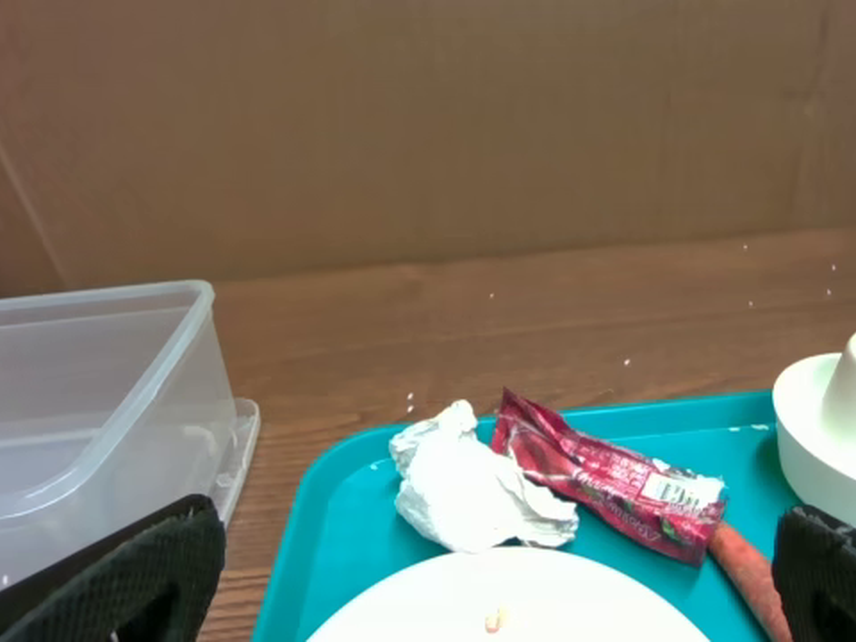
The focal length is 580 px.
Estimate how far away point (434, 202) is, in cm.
58.5
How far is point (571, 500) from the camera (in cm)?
31.2
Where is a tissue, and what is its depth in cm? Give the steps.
Location: (469, 502)
Opposite edges: (434, 539), (508, 460)
Size in pixels = √((508 - 434)² + (539 - 460)²) = 108 px
True size ≈ 5.7 cm
Depth = focal length · true size / size in pixels = 580 · 5.7 / 108 = 30.6 cm
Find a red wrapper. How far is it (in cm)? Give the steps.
Location: (655, 500)
Opposite edges: (494, 433), (716, 527)
Size in pixels = √((716 - 494)² + (527 - 433)²) = 241 px
True size ≈ 13.1 cm
Depth = focal length · true size / size in pixels = 580 · 13.1 / 241 = 31.5 cm
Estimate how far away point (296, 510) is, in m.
0.302
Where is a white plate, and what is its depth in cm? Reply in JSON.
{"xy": [567, 598], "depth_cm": 24.7}
